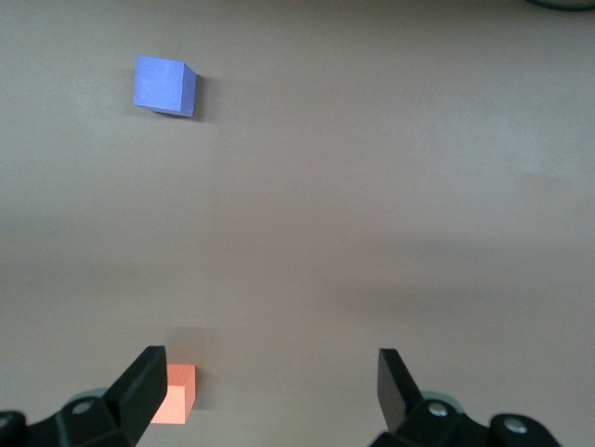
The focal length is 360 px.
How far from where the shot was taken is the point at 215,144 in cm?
52.5

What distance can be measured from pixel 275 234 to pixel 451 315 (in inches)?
12.41

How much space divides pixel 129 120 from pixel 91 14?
0.483ft

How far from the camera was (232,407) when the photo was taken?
1.963ft

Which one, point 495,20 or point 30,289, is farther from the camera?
point 30,289

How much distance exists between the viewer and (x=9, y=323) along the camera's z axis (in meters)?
0.559

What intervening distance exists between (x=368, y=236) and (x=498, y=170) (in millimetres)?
222

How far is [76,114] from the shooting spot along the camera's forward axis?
0.511m

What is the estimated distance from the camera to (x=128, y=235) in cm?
54.3

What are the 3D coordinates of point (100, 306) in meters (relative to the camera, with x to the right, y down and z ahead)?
(-0.313, 0.128, 0.561)

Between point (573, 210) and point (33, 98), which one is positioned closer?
point (33, 98)

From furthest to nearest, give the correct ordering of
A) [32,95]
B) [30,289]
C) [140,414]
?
1. [30,289]
2. [32,95]
3. [140,414]

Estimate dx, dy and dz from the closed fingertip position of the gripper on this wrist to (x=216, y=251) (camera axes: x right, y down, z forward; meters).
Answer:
(-0.118, -0.018, 0.389)

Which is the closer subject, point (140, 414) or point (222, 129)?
point (140, 414)

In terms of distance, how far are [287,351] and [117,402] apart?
1.630ft

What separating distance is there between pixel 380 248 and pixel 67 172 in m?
0.482

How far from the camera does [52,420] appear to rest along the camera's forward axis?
104 mm

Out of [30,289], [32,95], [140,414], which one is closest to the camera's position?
[140,414]

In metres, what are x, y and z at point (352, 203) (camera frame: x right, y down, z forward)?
(0.080, -0.033, 0.547)

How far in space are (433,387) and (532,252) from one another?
0.275 meters

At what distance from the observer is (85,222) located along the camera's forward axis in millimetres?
537

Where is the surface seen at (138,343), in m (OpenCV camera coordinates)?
(-0.258, 0.189, 0.574)

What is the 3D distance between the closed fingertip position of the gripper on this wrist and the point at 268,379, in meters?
0.472

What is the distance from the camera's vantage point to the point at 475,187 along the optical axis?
55.0 cm

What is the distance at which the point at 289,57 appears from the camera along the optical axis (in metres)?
0.509

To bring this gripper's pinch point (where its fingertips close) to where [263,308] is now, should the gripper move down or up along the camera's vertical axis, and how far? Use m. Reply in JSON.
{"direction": "down", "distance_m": 0.073}

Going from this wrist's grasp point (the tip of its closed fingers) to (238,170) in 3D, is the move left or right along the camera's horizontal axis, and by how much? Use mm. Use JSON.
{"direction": "left", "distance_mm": 80}
